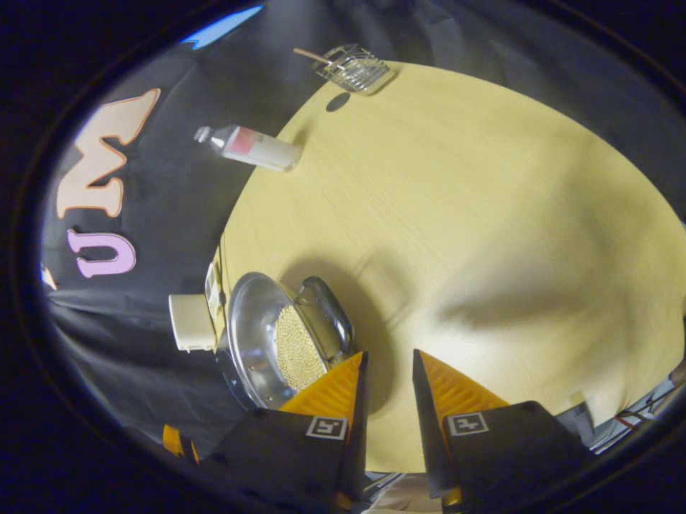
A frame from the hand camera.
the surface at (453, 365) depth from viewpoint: 16.5 cm
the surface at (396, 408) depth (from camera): 19.8 cm
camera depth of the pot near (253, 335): 33.3 cm
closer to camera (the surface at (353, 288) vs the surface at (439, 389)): the surface at (439, 389)
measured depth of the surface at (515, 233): 14.3 cm
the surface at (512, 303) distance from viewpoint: 13.9 cm
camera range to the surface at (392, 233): 22.8 cm
